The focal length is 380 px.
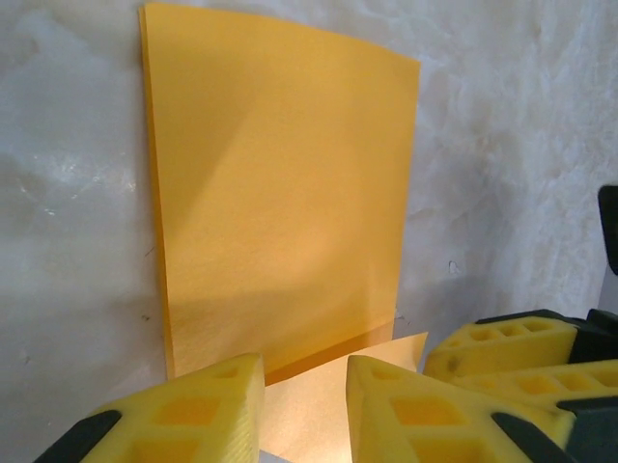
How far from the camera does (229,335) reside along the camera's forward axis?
0.113m

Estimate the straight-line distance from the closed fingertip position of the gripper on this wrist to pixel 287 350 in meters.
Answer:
0.037

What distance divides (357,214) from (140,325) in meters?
0.084

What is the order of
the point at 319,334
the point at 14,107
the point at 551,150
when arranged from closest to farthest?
1. the point at 14,107
2. the point at 319,334
3. the point at 551,150

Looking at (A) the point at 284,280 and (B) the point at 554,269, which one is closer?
(A) the point at 284,280

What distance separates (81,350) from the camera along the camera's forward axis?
87 millimetres

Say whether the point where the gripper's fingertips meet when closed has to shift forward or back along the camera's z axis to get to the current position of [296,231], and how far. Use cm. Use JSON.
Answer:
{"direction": "forward", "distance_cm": 3.1}

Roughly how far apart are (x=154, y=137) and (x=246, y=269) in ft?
0.148

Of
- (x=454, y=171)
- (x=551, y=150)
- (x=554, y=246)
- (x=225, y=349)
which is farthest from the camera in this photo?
(x=554, y=246)

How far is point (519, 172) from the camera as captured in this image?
9.57 inches

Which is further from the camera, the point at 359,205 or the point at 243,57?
the point at 359,205

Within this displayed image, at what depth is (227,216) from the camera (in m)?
0.106

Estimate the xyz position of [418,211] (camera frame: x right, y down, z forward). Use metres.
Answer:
(0.052, -0.010, 0.172)

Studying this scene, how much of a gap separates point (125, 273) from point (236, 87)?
0.056 metres

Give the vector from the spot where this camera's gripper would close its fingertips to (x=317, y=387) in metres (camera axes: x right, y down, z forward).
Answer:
(0.005, 0.023, 0.049)

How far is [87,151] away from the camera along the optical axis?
81mm

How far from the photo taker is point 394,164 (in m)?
0.154

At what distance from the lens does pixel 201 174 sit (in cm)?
9.9

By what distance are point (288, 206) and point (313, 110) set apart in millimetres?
32

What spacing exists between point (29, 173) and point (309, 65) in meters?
0.081

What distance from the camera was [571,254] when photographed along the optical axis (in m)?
0.366

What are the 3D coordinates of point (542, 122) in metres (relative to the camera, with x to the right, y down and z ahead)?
(0.163, -0.077, 0.256)

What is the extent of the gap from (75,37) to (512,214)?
25.3 centimetres

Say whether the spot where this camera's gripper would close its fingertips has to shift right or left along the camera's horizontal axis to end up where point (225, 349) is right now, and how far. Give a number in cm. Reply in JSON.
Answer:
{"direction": "left", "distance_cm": 2.4}

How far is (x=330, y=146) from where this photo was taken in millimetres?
128

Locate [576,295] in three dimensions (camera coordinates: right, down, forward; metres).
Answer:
(0.301, 0.067, 0.412)

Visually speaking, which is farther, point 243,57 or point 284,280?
point 284,280
